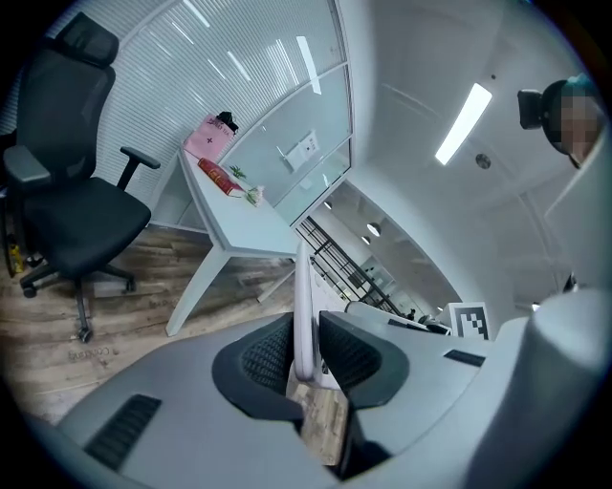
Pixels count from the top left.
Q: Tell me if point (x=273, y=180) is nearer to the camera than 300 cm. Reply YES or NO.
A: YES
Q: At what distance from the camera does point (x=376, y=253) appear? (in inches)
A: 168.8 in, roughly.
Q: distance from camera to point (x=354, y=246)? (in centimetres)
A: I'd estimate 444.5 cm.
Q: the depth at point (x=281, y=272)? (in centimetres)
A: Around 243.7 cm.
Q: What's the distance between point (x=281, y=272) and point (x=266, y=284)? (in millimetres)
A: Somewhere around 613 mm.
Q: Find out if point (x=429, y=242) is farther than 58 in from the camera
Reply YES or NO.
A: YES
